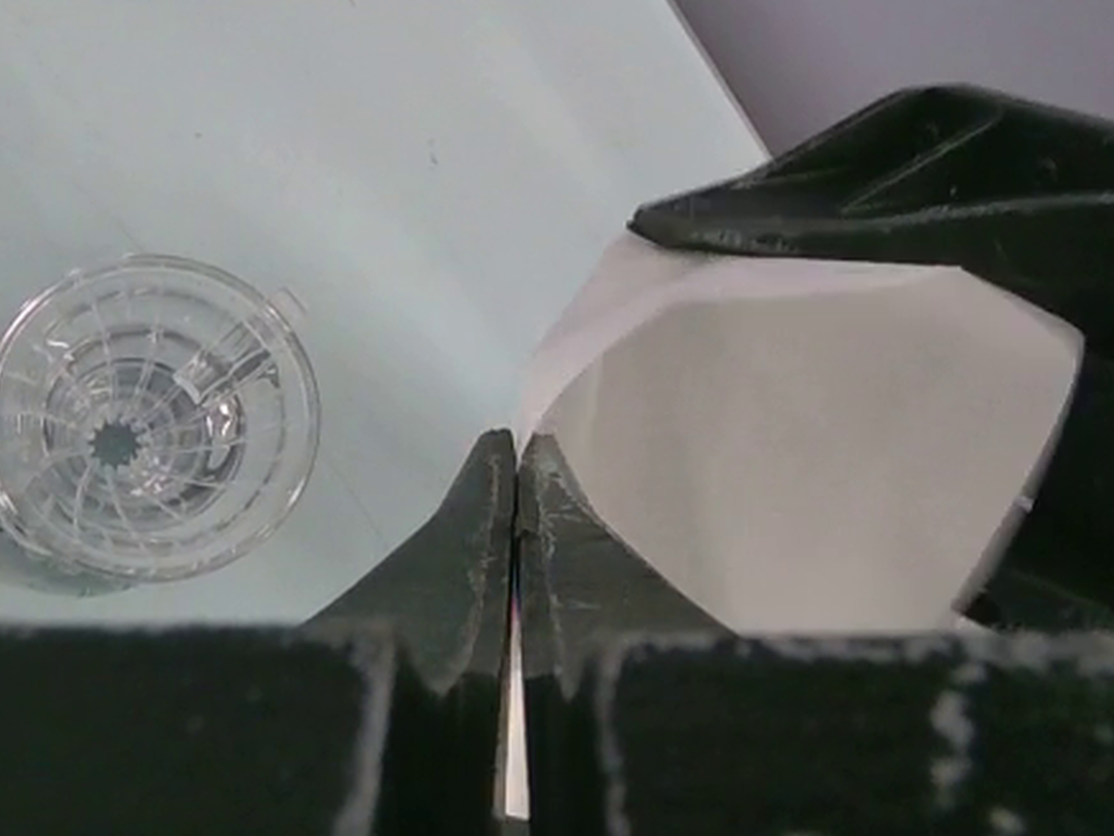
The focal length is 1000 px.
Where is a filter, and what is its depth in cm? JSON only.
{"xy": [149, 389], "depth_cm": 37.0}
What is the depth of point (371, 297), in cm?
56.4
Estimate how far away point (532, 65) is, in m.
0.667
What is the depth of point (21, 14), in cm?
49.4
